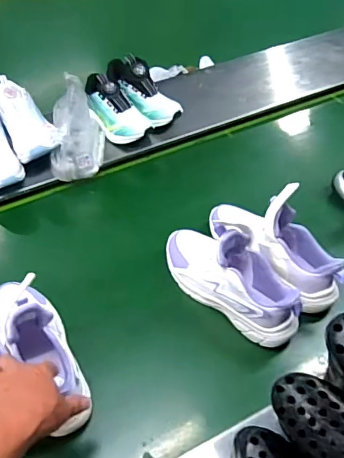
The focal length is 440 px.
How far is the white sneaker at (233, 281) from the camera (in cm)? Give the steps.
Opposite edges: (170, 234), (298, 328)
Real span across the line of sight ≈ 26.0 cm
Span in the image = √((298 − 170)² + (328 − 234)²) = 159 px
Distance from the camera = focal length × real span / span in the image = 440 × 26.0 / 159 = 71.9 cm
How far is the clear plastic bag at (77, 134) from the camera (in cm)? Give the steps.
Opposite edges: (76, 76), (70, 182)
Real span across the line of sight ≈ 23.2 cm
Span in the image = √((76 − 70)² + (182 − 76)²) = 106 px
Distance from the camera = focal length × real span / span in the image = 440 × 23.2 / 106 = 96.3 cm
